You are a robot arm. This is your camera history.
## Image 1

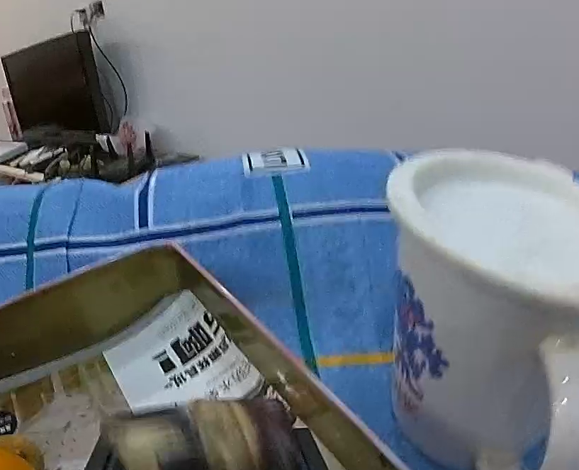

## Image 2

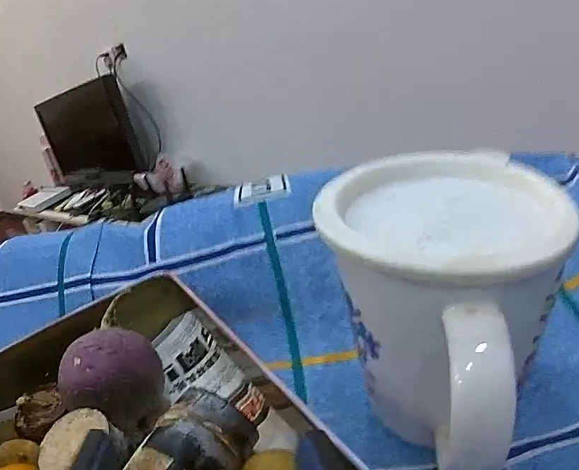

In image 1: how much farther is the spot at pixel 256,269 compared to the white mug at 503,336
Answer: 11.8 cm
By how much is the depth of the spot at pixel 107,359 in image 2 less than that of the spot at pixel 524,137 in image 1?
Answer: 72.3 cm
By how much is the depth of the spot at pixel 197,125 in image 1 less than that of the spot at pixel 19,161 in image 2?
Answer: 140.3 cm
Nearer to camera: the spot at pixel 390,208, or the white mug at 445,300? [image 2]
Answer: The white mug at 445,300
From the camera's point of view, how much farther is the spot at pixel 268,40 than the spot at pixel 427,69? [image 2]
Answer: 23.3 cm
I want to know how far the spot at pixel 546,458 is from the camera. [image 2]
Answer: 13.9 cm
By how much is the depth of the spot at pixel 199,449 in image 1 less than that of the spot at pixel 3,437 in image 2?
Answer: 10.3 cm
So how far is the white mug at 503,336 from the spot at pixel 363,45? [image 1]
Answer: 107.2 cm
